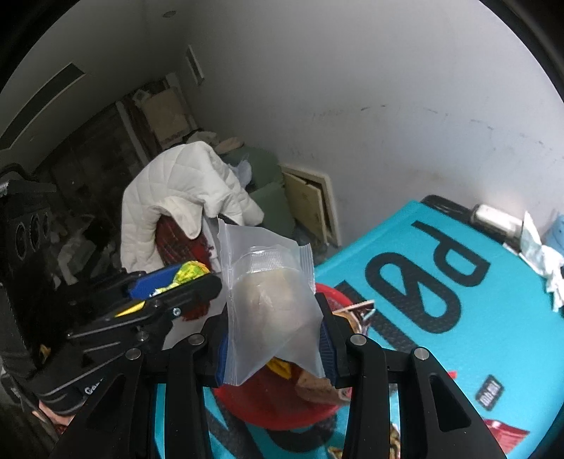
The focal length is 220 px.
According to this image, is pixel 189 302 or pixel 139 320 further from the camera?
pixel 189 302

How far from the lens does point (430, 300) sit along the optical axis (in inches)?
9.33

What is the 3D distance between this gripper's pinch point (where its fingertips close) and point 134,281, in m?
0.107

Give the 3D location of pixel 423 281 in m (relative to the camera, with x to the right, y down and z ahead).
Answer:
(0.215, 0.059, 0.263)

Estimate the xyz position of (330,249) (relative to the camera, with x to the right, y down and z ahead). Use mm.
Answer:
(278, 39, 1126)

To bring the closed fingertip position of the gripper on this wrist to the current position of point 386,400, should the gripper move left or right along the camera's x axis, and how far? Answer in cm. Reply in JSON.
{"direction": "right", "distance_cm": 2.8}

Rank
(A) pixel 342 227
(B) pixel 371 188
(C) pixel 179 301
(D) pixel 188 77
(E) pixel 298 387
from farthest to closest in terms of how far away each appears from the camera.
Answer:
(D) pixel 188 77
(A) pixel 342 227
(B) pixel 371 188
(E) pixel 298 387
(C) pixel 179 301

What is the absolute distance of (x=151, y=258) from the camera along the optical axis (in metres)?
0.721

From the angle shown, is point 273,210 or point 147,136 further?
point 147,136

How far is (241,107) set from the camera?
3.687 ft

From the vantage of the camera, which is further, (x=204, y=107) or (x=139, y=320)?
(x=204, y=107)

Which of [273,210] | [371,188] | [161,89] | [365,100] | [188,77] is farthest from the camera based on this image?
[161,89]

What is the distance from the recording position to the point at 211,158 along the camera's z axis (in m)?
0.597

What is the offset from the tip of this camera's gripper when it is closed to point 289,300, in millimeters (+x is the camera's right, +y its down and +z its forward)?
(4, -12, -39)

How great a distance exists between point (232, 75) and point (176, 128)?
5.872 feet

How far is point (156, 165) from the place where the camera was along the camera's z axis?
0.626 meters

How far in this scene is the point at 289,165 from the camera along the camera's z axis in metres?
1.044

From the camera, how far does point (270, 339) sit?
0.082m

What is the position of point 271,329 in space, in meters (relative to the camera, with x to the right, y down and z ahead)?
(-0.002, 0.036, 0.083)

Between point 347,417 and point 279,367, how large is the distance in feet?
0.330

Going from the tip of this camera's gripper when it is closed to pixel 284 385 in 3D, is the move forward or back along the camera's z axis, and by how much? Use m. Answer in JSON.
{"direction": "forward", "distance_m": 0.089}

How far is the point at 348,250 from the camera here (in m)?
0.357

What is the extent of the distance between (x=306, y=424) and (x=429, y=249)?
0.314 metres

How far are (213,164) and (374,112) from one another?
477 millimetres

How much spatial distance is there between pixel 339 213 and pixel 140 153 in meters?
3.191

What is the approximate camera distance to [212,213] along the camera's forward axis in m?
0.572

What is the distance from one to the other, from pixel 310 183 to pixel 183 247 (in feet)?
1.967
